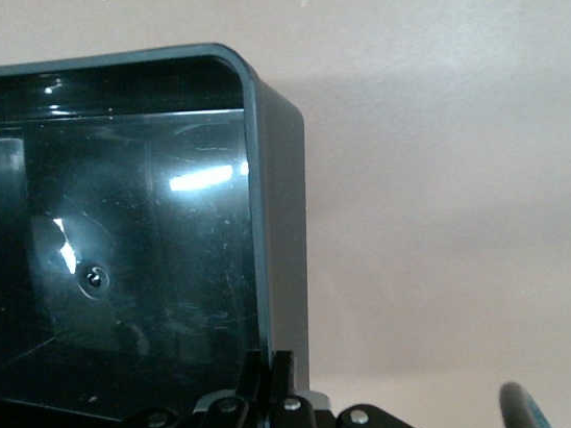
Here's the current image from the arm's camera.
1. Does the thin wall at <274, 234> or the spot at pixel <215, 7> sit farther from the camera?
The spot at pixel <215, 7> sits farther back.
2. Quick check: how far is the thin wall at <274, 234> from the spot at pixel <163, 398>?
Roughly 20.1 cm.
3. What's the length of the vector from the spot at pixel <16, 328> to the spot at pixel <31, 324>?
It's about 1.5 cm.
